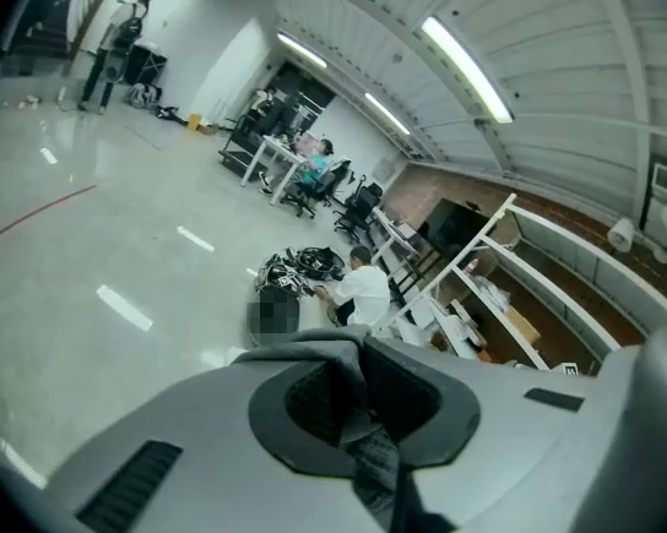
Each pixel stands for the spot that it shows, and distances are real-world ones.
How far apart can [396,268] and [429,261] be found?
70.7 centimetres

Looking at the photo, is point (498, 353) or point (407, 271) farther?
point (407, 271)

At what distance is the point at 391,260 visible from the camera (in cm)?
361.7

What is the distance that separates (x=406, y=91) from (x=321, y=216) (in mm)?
2947

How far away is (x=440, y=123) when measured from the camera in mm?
2493

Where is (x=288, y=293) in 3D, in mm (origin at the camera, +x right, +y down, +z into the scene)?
(-318, 193, 1314)

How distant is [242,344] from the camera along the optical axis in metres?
1.00

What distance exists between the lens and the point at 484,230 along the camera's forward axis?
147.8 centimetres

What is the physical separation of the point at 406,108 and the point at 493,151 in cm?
219.4

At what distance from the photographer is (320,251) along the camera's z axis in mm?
2062

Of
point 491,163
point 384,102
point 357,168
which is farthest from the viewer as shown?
point 357,168

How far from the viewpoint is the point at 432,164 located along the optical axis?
3805 mm

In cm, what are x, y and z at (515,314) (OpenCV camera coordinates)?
(133.2, 39.4, 99.1)

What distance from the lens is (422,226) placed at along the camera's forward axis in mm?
2765

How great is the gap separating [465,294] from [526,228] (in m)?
1.06

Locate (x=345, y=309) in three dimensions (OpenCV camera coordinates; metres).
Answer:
(0.091, 0.349, 1.489)

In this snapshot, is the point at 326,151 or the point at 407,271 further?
the point at 407,271

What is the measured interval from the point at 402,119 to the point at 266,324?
453.5 cm

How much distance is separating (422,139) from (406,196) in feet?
4.91

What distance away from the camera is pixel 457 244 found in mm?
2025

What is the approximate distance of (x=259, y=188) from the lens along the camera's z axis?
271.3 centimetres

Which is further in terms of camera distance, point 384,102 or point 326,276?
point 384,102

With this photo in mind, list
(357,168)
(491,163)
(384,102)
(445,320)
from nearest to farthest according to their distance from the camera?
1. (445,320)
2. (491,163)
3. (384,102)
4. (357,168)
